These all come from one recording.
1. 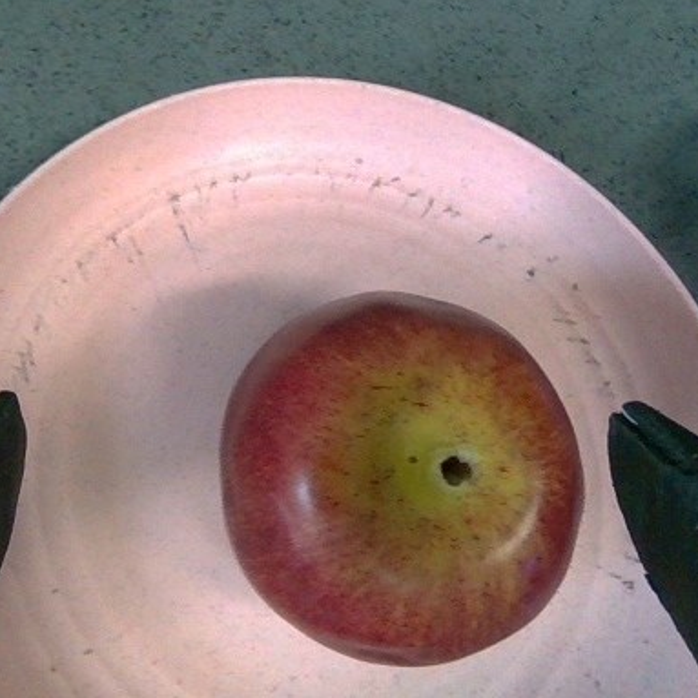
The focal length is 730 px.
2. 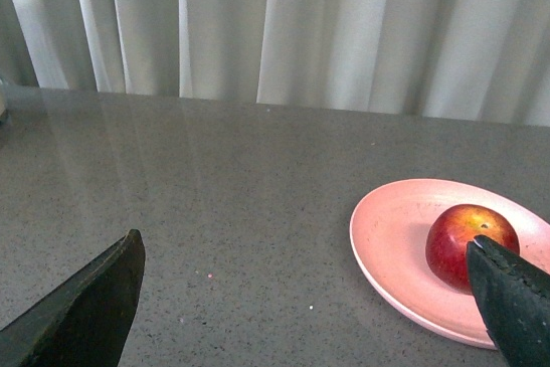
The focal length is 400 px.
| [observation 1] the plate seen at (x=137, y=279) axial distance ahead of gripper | 115 millimetres |
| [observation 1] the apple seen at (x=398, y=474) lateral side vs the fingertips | right |
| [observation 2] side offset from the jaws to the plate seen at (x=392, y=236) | right: 135 millimetres |
